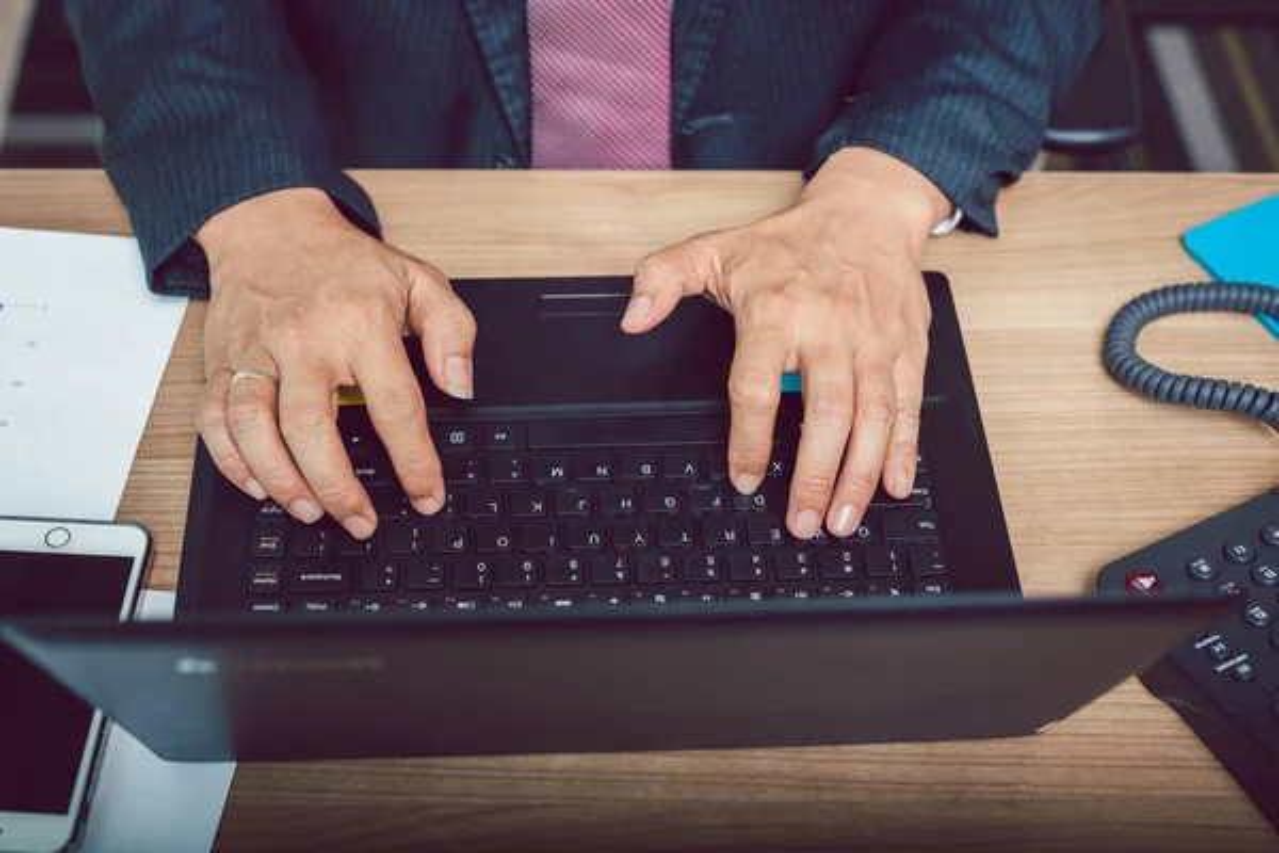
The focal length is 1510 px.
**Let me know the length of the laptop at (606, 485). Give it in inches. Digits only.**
13.3

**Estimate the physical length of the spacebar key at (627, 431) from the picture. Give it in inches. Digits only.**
3.4

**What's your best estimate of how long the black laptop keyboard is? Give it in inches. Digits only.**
11.2

